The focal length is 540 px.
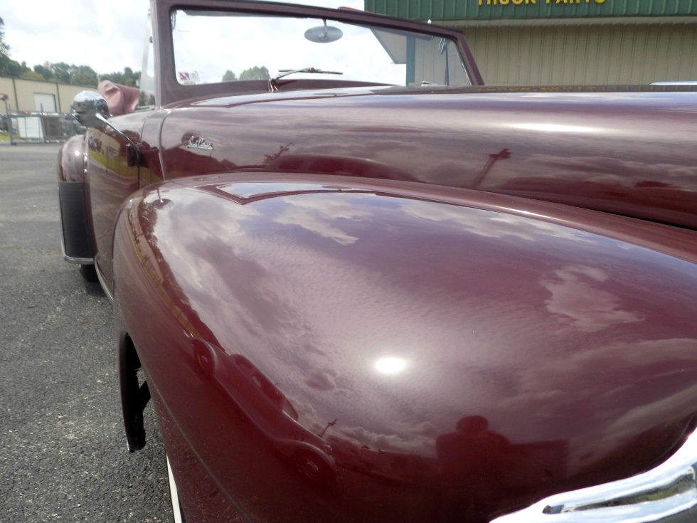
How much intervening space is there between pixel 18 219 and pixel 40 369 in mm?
3855

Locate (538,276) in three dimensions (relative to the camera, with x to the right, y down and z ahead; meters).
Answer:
(0.23, 0.02, 0.65)

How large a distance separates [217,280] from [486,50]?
9.90m

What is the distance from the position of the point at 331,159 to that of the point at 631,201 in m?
0.65

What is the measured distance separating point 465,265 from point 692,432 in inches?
11.3

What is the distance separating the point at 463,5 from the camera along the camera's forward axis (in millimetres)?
8609

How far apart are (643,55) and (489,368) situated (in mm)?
10700

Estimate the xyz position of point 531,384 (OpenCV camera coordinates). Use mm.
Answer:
(176, 119, 522)

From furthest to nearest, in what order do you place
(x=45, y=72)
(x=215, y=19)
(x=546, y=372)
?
(x=45, y=72) → (x=215, y=19) → (x=546, y=372)

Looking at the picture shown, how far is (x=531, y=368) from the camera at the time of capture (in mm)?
533

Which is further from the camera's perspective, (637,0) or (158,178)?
(637,0)

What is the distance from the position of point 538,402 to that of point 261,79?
1905 mm

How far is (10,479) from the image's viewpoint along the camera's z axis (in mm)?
1458

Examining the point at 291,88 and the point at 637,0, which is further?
the point at 637,0

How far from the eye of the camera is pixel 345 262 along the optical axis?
696 mm

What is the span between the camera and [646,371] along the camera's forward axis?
1.75 feet

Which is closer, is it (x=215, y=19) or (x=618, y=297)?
(x=618, y=297)

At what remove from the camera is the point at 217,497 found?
67cm

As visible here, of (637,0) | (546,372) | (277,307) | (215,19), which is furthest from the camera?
(637,0)

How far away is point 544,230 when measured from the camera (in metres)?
0.78

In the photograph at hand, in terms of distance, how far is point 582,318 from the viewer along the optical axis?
58 centimetres

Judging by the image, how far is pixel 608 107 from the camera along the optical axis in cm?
101

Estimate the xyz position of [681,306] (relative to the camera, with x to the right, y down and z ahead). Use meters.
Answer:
(0.38, 0.05, 0.61)
